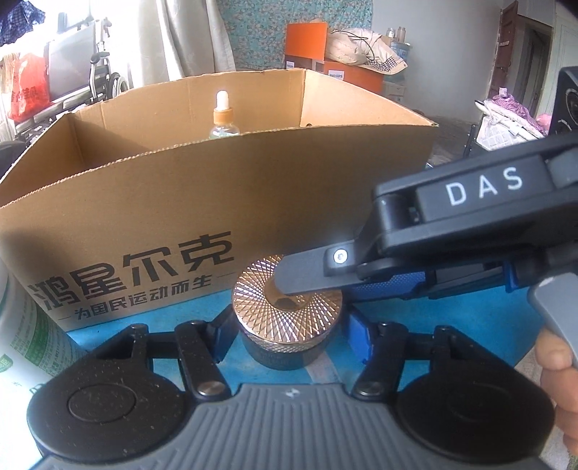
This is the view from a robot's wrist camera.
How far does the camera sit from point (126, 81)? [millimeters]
1171 mm

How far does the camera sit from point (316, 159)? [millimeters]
151 mm

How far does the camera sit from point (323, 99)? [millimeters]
287 mm

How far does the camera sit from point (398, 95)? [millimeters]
2037 mm

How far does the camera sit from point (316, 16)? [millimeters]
1523 mm

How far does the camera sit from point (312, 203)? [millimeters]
175 mm

